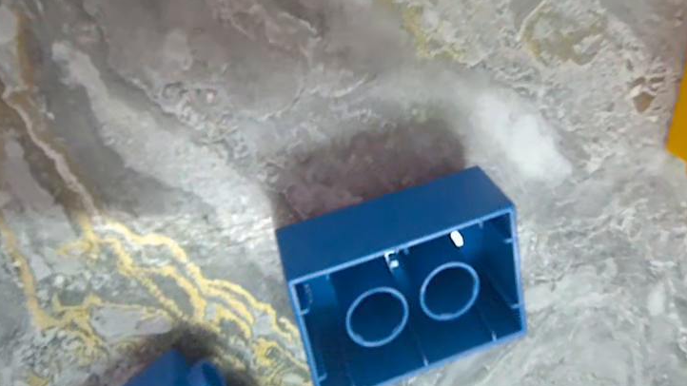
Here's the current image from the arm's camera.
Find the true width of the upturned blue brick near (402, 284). For the upturned blue brick near (402, 284), the width is 5.0 centimeters.
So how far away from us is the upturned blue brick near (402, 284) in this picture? The range from the camera to the upturned blue brick near (402, 284) is 13.9 centimeters.
